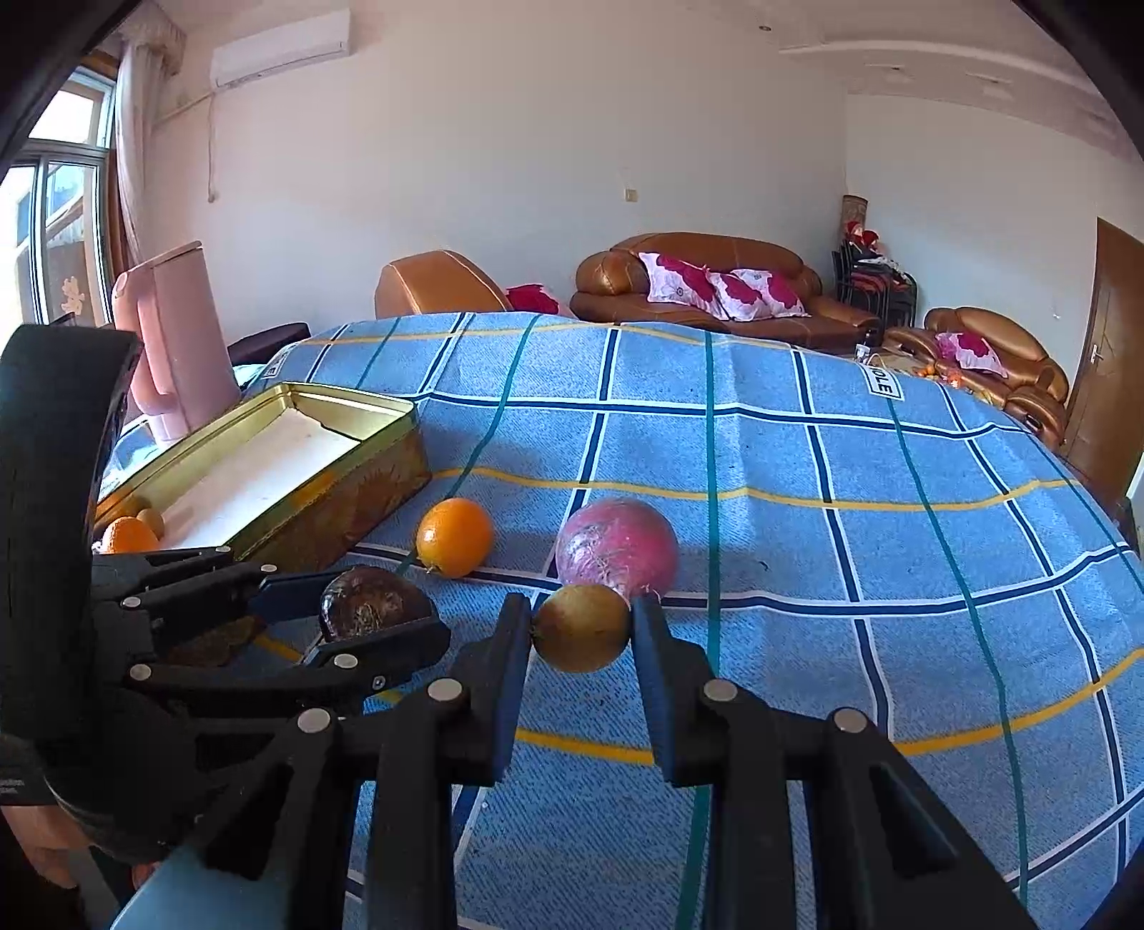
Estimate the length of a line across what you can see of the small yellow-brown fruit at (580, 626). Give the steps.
Physical size ≈ 2.5 cm
Endpoints: (580, 584), (582, 673)
Size in pixels = √((582 − 580)² + (673 − 584)²) = 89 px
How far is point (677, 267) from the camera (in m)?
2.148
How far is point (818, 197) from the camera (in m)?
2.804
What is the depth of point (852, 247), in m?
2.720
